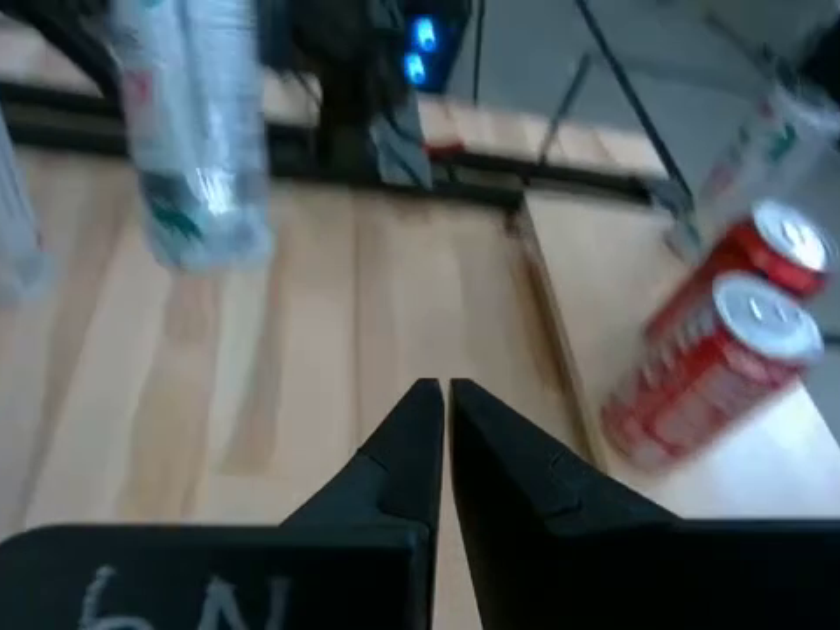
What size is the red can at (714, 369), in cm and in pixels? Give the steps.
Physical span ≈ 12.9 cm
Endpoints: (627, 457), (788, 296)
Span in the image = √((788 − 627)² + (457 − 296)²) = 228 px
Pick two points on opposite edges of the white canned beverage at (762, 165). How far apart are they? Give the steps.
Physical span ≈ 5.4 cm
Endpoints: (732, 144), (790, 185)
Span in the image = √((790 − 732)² + (185 − 144)²) = 71 px
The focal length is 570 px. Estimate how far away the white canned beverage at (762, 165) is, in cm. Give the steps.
Depth = focal length × physical span / span in the image = 570 × 5.4 / 71 = 43.4 cm
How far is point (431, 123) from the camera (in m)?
0.645
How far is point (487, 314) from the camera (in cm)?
47.8
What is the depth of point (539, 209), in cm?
51.5
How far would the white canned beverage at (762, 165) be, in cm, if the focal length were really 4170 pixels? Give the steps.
Depth = focal length × physical span / span in the image = 4170 × 5.4 / 71 = 317.2 cm
